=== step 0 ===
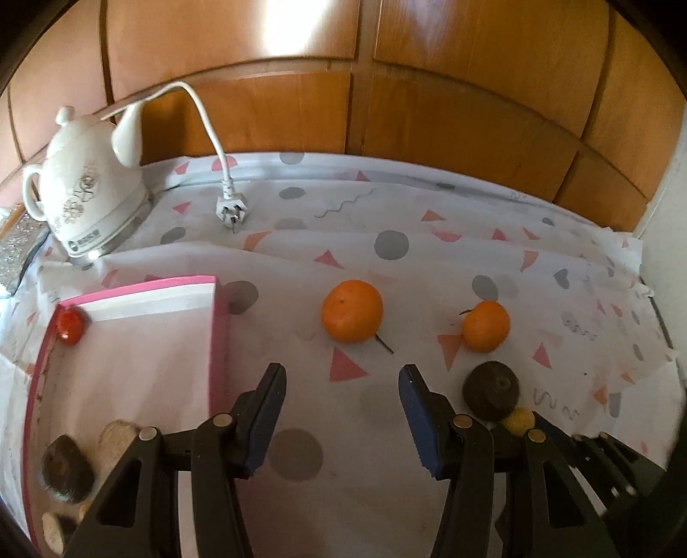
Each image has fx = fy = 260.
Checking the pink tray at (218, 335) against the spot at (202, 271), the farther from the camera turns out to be the spot at (202, 271).
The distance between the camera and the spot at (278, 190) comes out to 287 mm.
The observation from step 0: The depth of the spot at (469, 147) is 297 mm.
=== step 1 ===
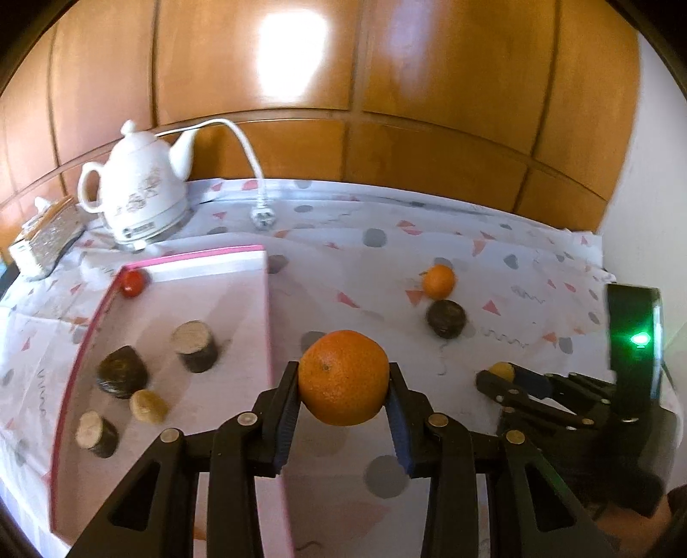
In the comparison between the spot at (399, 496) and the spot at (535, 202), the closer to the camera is the spot at (399, 496).
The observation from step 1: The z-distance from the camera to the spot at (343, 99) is 343 mm.
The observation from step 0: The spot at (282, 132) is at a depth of 291 mm.
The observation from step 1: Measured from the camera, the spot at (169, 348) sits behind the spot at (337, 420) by 97 mm.
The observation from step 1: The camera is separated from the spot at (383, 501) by 130 mm.
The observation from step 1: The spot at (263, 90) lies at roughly 321 mm from the camera.
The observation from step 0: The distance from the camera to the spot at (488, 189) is 323 mm.
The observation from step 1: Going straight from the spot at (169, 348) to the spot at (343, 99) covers 428 mm.
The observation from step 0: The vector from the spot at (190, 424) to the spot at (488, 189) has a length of 434 mm.
